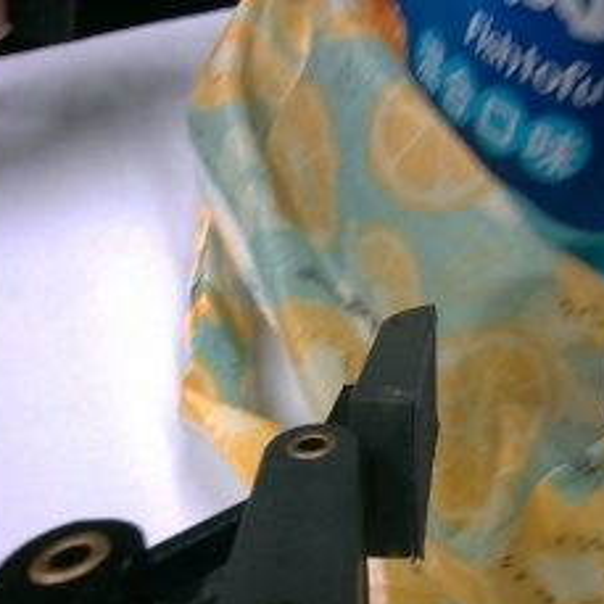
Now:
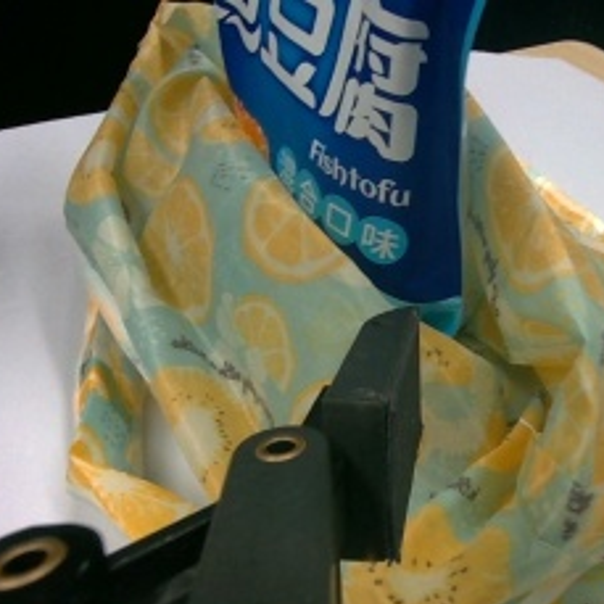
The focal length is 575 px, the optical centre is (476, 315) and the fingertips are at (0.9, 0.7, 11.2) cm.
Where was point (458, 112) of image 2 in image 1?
out of view
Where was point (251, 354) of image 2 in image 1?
[377, 293]
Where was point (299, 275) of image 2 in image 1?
[433, 204]
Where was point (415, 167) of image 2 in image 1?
out of view
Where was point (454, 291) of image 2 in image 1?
out of view
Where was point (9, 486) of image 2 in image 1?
[125, 410]
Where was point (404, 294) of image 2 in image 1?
[575, 219]
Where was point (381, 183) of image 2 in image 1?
[570, 66]
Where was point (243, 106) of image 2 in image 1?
out of view
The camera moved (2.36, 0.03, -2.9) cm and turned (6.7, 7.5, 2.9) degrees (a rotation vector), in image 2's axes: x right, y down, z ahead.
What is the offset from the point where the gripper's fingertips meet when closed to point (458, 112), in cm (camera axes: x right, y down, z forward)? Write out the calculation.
Match in image 1: out of view, so can't triangulate
Depth ≈ 14.1 cm
Right of the camera = (x − centre x) × depth ÷ focal length = (458 − 476) × 14.1 ÷ 575 = -0.4 cm
Down from the camera = (y − centre y) × depth ÷ focal length = (112 − 315) × 14.1 ÷ 575 = -5.0 cm
From the fingertips = (right, down, depth) − fingertips = (-0.4, -5.0, 14.1) − (0.9, 0.7, 11.2) = (-1.3, -5.7, 2.9) cm
Between the fingers? no
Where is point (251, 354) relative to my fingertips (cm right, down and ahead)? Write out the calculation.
Match in image 1: (377, 293)
Lens distortion: small
Corrected for the turn = (377, 293) rotated by (-6.7, -7.5, -2.9) degrees = (297, 368)
Shift in x = 297 − 251 = 46 px
Pixels from centre = 297 − 476 = -179 px
Depth = (focal length × move right − pixels from centre × move ahead) ÷ shift = (575 × 2.36 − (-179) × (-2.9)) ÷ 46 = (1357 − 519.1) ÷ 46 = 837.9 ÷ 46 = 18.2 cm
Right of the camera = (x − centre x) × depth ÷ focal length = (251 − 476) × 18.2 ÷ 575 = -7.1 cm
Down from the camera = (y − centre y) × depth ÷ focal length = (354 − 315) × 18.2 ÷ 575 = 1.2 cm
From the fingertips = (right, down, depth) − fingertips = (-7.1, 1.2, 18.2) − (0.9, 0.7, 11.2) = (-8.0, 0.5, 7.0) cm
Between the fingers? no
